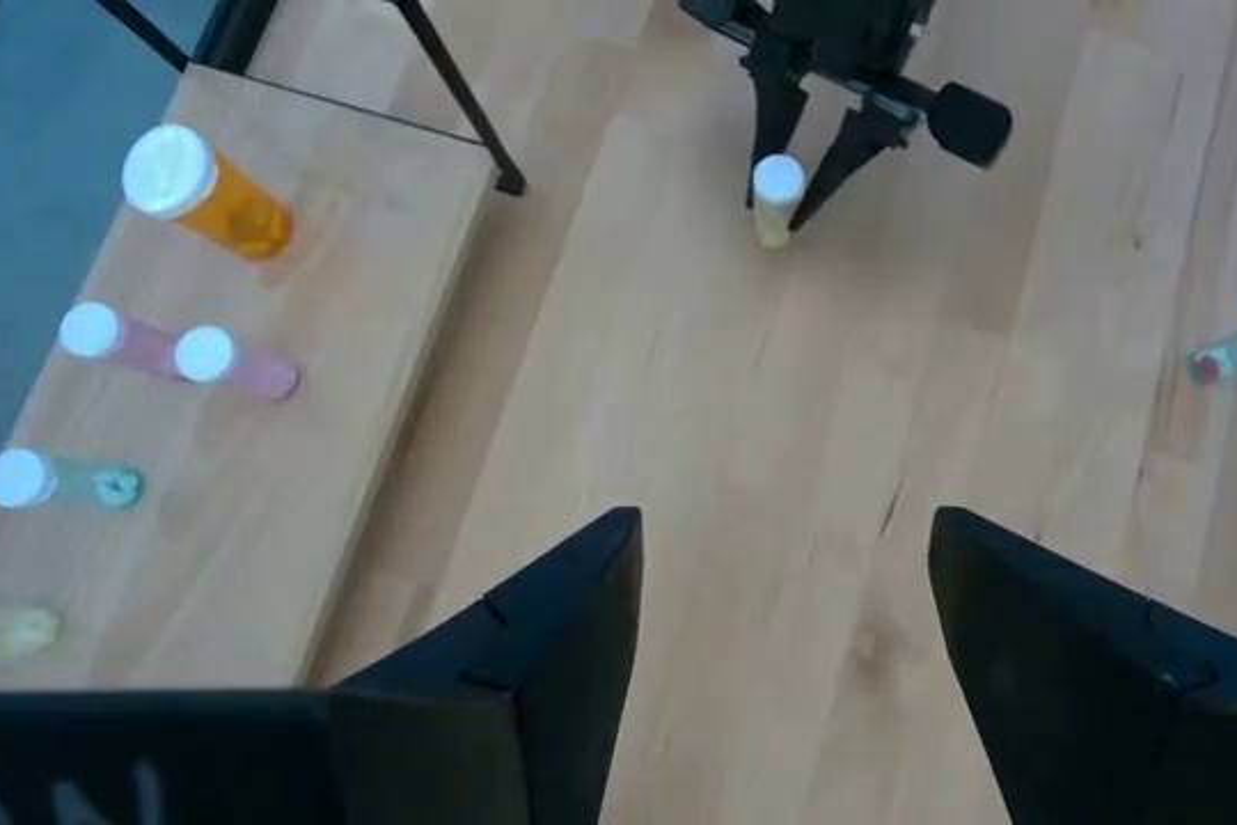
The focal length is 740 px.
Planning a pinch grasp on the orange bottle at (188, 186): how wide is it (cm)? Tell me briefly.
Side to side, the width of the orange bottle at (188, 186) is about 4.0 cm.
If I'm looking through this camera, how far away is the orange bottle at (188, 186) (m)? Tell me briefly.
Seen from the camera, the orange bottle at (188, 186) lies at a depth of 0.347 m.
